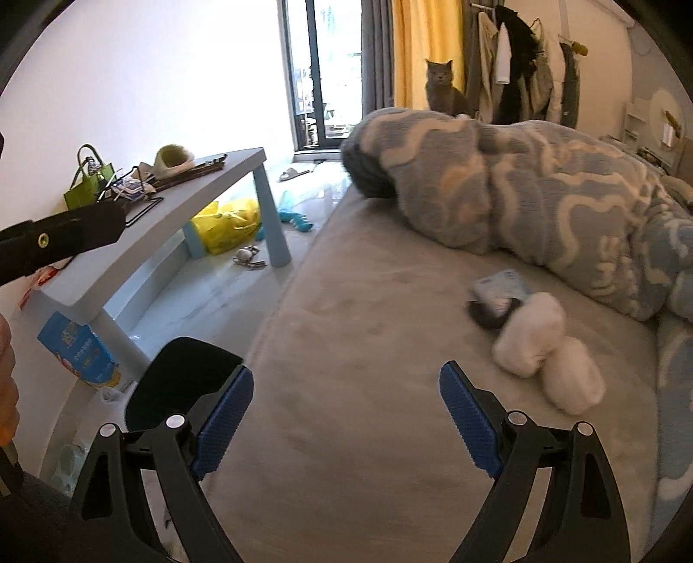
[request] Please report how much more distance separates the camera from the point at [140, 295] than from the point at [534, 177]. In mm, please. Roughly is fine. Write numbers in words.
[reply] six hundred eighteen millimetres
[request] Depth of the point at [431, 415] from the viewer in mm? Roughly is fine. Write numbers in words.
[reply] one hundred fifty-three millimetres
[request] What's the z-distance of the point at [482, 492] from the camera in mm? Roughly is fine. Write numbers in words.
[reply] one hundred nine millimetres
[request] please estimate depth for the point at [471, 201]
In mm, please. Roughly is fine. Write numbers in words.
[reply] two hundred forty-five millimetres
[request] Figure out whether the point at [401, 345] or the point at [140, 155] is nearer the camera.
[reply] the point at [401, 345]
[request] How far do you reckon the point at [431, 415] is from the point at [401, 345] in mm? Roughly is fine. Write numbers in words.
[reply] sixty millimetres
